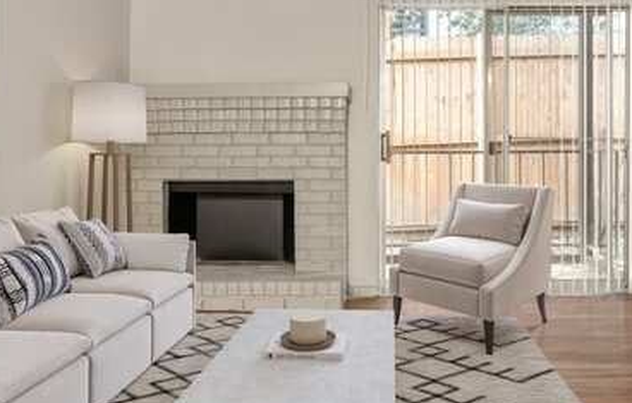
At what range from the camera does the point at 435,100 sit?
5.54 m

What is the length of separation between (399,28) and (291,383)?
3.77 meters

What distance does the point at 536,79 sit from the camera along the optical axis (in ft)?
17.5

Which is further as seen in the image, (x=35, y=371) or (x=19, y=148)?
(x=19, y=148)

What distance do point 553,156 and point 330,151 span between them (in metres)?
1.72

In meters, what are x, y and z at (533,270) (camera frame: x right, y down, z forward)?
(1.31, 0.41, 4.22)

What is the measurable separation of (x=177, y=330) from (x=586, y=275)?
3.09 metres

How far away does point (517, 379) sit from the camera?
11.1 ft

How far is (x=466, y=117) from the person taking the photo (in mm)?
5535

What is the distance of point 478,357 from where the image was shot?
3757mm

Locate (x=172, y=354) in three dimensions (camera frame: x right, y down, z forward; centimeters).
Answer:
(-75, 81, 397)

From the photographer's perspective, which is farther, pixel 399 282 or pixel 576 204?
pixel 576 204

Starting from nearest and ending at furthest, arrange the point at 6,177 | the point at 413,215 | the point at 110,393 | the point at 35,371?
the point at 35,371 → the point at 110,393 → the point at 6,177 → the point at 413,215

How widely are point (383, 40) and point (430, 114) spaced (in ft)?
2.21

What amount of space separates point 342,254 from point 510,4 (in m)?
2.30

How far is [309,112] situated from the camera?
5.42 m

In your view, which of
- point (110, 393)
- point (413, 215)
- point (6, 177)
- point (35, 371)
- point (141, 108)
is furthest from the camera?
point (413, 215)

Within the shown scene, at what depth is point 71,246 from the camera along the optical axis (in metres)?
3.97

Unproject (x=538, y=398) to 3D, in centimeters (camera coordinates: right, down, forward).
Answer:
(98, 87, 311)

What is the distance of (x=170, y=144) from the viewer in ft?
18.3

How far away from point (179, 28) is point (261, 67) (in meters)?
0.70

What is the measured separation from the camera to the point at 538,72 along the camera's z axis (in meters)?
5.33

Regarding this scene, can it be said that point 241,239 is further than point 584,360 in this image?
Yes
